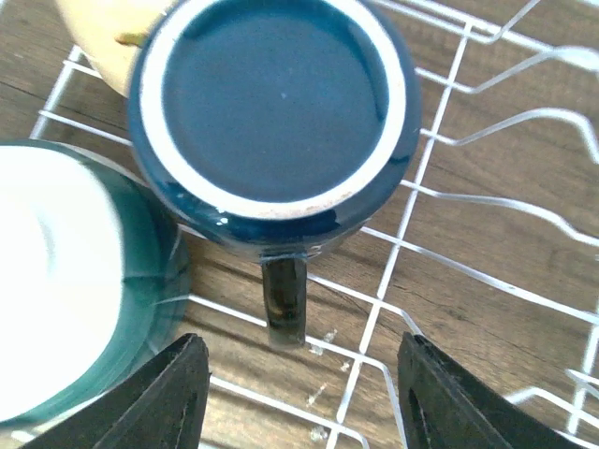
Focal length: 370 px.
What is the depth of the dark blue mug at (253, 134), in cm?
10.0
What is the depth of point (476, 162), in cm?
21.1
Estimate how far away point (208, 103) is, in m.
0.098
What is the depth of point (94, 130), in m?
0.192
